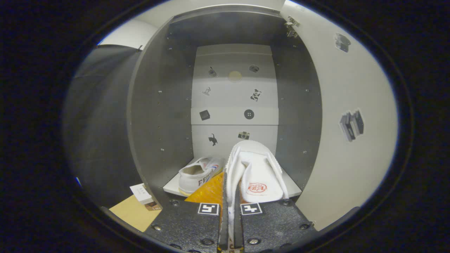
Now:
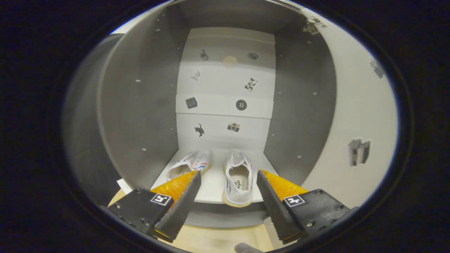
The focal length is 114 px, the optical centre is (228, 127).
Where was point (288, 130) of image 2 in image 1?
[292, 131]
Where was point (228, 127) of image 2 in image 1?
[239, 135]
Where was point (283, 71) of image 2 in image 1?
[282, 78]
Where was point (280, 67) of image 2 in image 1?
[279, 76]
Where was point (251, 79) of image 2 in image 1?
[256, 90]
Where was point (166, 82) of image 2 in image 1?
[181, 96]
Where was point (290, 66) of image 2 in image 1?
[286, 73]
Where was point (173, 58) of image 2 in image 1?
[186, 75]
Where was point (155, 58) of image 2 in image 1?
[170, 75]
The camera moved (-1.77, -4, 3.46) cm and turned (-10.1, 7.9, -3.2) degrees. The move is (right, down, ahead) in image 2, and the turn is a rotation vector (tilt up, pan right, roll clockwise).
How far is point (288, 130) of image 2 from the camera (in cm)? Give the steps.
Match in image 1: (292, 131)
Lens distortion: too large to triangulate
Depth by eye ≈ 27.3 cm
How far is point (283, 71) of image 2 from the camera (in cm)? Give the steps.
Match in image 1: (282, 78)
Lens distortion: too large to triangulate
Depth by eye ≈ 28.2 cm
